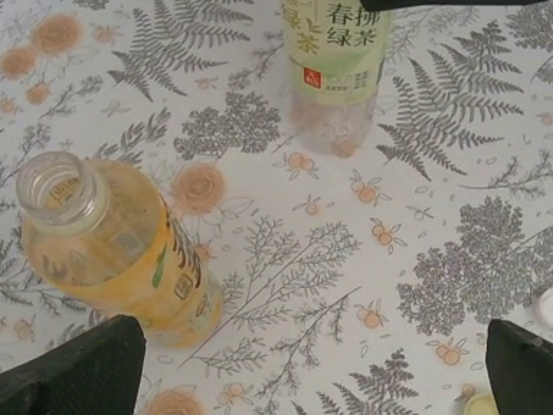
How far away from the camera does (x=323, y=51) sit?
32.9 cm

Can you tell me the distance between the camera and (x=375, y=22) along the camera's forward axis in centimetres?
30.4

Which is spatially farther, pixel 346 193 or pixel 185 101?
pixel 185 101

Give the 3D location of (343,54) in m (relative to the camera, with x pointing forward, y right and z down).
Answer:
(0.326, 0.038, -0.086)

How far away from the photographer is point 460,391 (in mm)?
367

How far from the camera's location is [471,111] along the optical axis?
44.6 centimetres

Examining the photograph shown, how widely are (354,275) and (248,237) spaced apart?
0.084m

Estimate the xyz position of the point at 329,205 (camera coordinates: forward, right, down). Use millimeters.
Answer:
(425, 40, -1)

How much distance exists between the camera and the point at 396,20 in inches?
19.04

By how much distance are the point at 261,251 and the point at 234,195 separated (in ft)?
0.164

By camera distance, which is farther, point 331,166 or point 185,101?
point 185,101

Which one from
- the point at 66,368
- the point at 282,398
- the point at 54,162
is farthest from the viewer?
the point at 282,398

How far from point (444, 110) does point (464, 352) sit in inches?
7.51

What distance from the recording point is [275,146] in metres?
0.447

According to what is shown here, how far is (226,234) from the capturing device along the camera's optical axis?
423 millimetres

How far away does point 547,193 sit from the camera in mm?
415

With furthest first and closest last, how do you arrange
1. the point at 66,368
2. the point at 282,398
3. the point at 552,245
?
the point at 552,245 → the point at 282,398 → the point at 66,368

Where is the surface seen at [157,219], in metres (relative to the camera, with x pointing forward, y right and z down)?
(0.248, -0.051, 0.006)

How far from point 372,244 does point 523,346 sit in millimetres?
295

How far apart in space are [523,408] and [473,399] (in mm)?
272

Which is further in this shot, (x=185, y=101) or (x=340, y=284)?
(x=185, y=101)

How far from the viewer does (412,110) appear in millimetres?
450

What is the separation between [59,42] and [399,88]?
28.9cm
